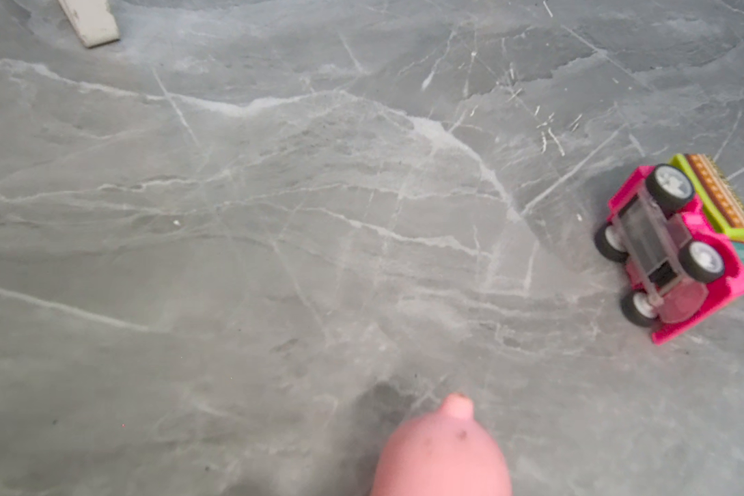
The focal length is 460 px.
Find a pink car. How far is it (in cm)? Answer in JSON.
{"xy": [688, 274], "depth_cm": 12.1}
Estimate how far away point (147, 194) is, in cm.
13.6
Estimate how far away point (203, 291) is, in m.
0.124
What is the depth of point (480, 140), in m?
0.169
